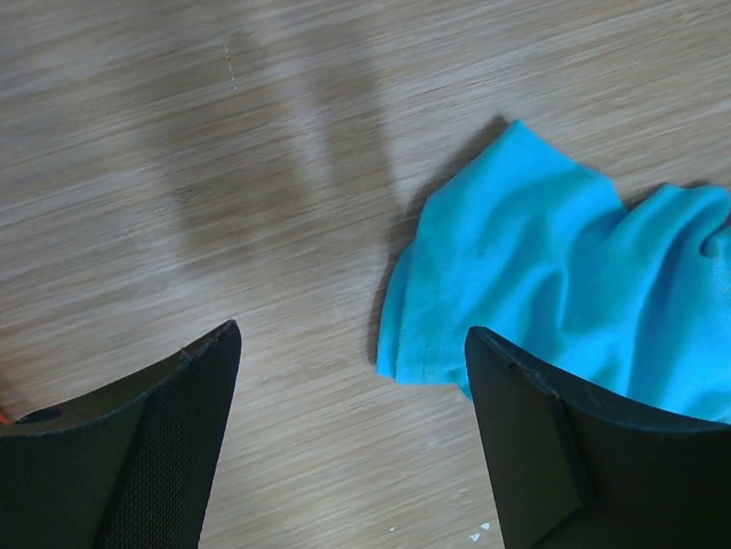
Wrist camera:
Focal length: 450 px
How far must I translate sideways so my jaws align with the cloth near (x=529, y=251)? In m, please. Just the number. Positive means right.
+0.068

Tell me the along-axis distance from the gripper's tips to the cloth near (x=529, y=251). In m, please. Just the number.
0.038

